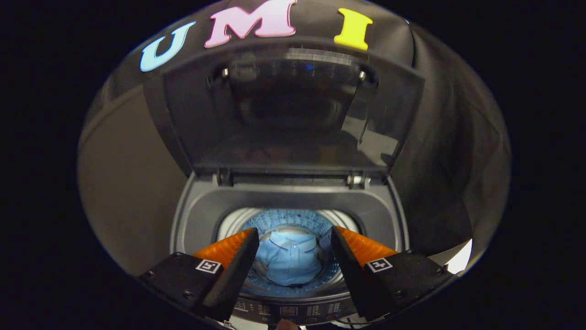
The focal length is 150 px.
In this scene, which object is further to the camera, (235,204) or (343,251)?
(235,204)

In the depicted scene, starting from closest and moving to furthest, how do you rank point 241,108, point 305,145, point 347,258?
1. point 347,258
2. point 241,108
3. point 305,145

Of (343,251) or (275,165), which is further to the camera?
(275,165)

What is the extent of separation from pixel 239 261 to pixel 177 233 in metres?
0.19

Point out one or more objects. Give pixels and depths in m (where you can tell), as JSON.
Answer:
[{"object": "top-loading washing machine", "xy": [201, 215], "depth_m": 0.220}, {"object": "plain brown wall", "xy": [123, 183]}, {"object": "drum", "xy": [293, 220]}, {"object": "light blue collared shirt", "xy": [290, 259]}]

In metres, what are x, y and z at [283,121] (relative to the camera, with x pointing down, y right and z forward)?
(-0.076, -0.017, 0.190)

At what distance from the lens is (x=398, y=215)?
0.21 m

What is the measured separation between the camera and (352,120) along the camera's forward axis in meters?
0.19

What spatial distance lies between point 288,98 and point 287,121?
37mm

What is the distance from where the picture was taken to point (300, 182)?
24.5cm

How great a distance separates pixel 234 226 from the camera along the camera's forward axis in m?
0.26

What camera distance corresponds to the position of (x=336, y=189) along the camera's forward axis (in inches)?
9.66

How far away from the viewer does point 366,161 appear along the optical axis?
0.24 m

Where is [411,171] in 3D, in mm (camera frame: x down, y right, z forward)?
(-1, 520, 532)

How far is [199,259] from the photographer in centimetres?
6.7

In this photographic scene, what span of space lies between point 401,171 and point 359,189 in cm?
52.8

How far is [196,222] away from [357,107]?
327 mm

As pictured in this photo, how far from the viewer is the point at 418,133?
18.44 inches
